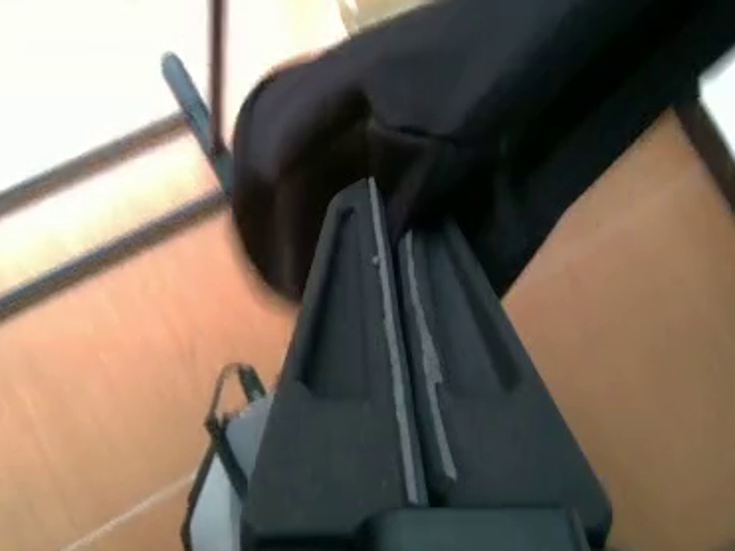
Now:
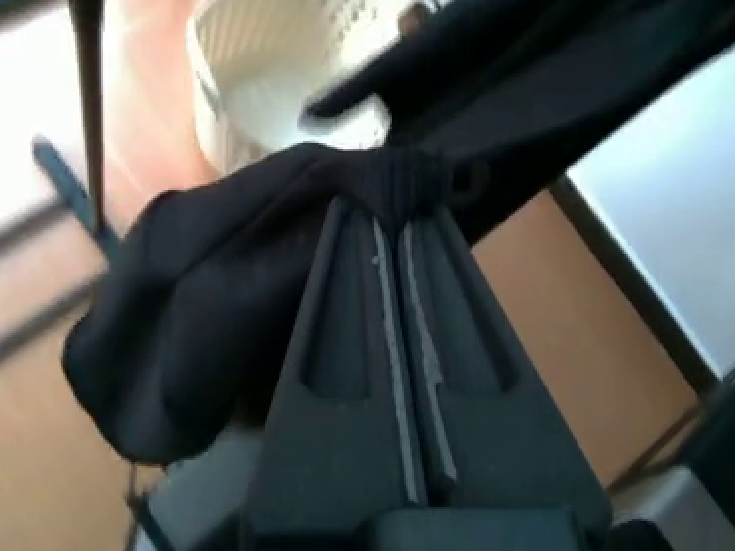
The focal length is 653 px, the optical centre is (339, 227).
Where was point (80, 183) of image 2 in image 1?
[202, 102]
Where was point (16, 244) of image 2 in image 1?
[135, 154]
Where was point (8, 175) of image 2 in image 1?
[136, 84]
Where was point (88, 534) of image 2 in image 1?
[167, 450]
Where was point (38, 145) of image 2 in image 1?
[167, 62]
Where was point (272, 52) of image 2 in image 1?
out of view
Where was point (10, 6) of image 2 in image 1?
out of view
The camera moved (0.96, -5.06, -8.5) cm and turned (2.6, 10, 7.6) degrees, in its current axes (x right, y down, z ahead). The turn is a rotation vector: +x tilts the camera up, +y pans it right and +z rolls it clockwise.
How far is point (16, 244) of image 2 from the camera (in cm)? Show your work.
In image 1: (135, 154)
Lens distortion: small
Corrected for the turn = (135, 154) rotated by (-2.6, -10, -7.6) degrees = (-4, 217)
Disparity in y = 217 - 244 = -27 px
Pixels from centre = 217 - 227 = -10 px
Depth = (focal length * move down - pixels from centre * move ahead) / disparity = (653 * (-5.06) - (-10) * (-8.5)) / (-27) = (-3304.18 - 85) / (-27) = -3389.18 / (-27) = 125.5 cm
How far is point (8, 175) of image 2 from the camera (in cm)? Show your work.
In image 1: (136, 84)
Lens distortion: small
Corrected for the turn = (136, 84) rotated by (-2.6, -10, -7.6) degrees = (-12, 143)
Disparity in y = 143 - 175 = -32 px
Pixels from centre = 143 - 227 = -84 px
Depth = (focal length * move down - pixels from centre * move ahead) / disparity = (653 * (-5.06) - (-84) * (-8.5)) / (-32) = (-3304.18 - 714) / (-32) = -4018.18 / (-32) = 125.6 cm
